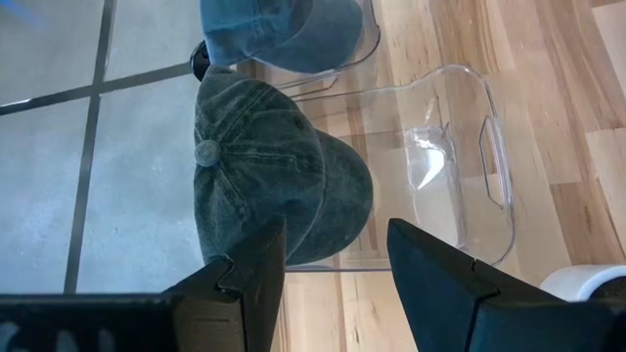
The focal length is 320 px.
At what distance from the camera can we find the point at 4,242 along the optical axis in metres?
1.683

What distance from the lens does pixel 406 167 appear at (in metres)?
0.365

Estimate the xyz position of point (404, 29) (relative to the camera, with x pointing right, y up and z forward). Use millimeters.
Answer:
(115, 193, 408)

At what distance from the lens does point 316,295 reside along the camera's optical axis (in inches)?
14.00

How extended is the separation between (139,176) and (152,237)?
321 millimetres

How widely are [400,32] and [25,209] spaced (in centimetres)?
215.9

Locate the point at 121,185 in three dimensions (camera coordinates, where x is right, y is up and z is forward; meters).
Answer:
(-0.966, -0.033, 1.568)

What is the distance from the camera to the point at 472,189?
34.0 cm

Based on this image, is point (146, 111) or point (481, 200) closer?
point (481, 200)

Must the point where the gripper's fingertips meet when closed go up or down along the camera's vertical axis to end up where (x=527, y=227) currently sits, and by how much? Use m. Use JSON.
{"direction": "down", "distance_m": 0.030}

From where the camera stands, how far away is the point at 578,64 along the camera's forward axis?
13.52 inches

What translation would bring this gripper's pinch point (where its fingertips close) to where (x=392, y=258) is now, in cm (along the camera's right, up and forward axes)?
(1.5, -0.7, -0.7)

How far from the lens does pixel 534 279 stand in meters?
0.305

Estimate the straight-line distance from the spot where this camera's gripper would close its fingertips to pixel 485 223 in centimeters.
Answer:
27.7

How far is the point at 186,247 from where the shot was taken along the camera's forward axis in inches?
54.58

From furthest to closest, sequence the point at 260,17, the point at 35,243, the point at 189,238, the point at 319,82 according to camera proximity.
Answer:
the point at 35,243 > the point at 189,238 > the point at 319,82 > the point at 260,17

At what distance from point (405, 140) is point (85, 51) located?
2221 mm

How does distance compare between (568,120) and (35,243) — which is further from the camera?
(35,243)

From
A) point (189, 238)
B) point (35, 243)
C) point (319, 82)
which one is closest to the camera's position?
point (319, 82)

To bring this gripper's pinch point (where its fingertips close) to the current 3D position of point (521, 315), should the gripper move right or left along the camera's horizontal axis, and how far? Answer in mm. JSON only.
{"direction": "right", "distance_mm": 22}

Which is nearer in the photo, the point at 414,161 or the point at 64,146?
the point at 414,161

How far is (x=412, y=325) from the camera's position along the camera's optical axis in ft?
0.289

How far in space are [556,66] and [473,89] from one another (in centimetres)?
8.8

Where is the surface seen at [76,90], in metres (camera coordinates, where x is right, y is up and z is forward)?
(-1.386, 0.513, 1.818)

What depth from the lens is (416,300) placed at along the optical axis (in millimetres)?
85

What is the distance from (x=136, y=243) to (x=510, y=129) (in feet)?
5.146

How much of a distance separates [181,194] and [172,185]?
71mm
